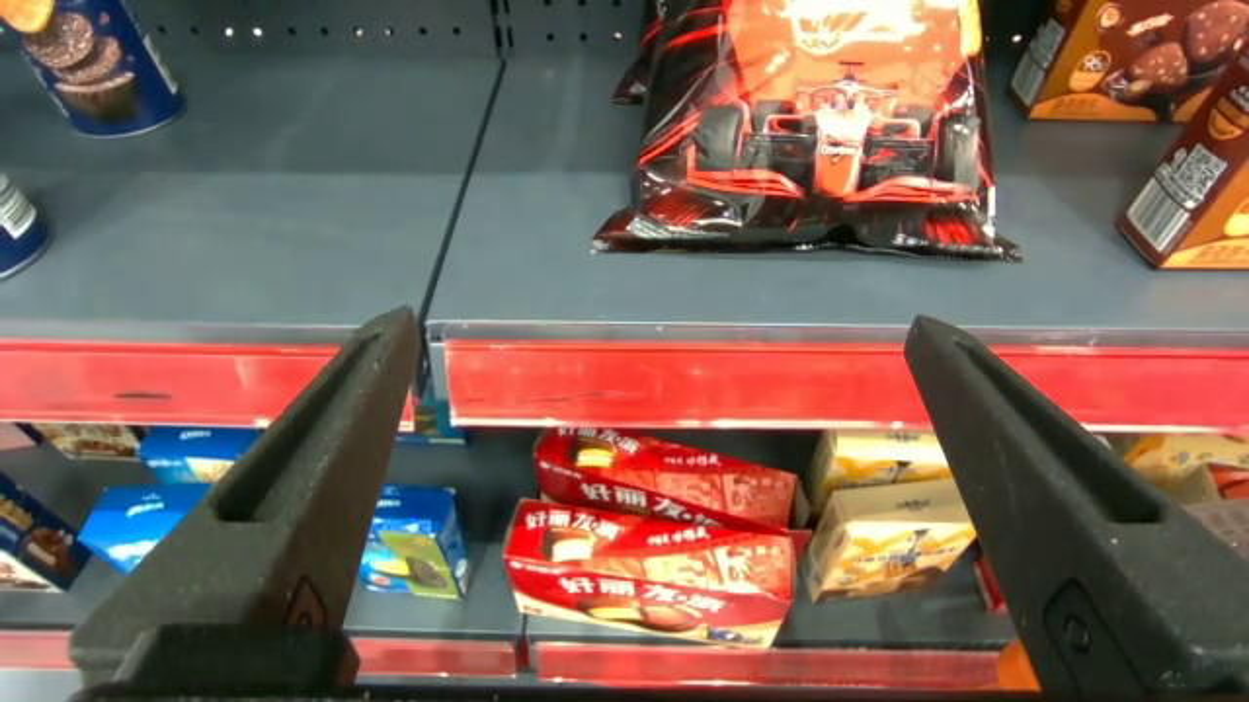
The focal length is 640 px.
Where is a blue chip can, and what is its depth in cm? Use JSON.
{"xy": [98, 65], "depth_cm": 37.2}
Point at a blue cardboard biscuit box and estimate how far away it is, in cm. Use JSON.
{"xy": [414, 562], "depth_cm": 55.7}
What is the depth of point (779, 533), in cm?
52.8
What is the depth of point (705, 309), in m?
0.30
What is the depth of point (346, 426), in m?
0.09
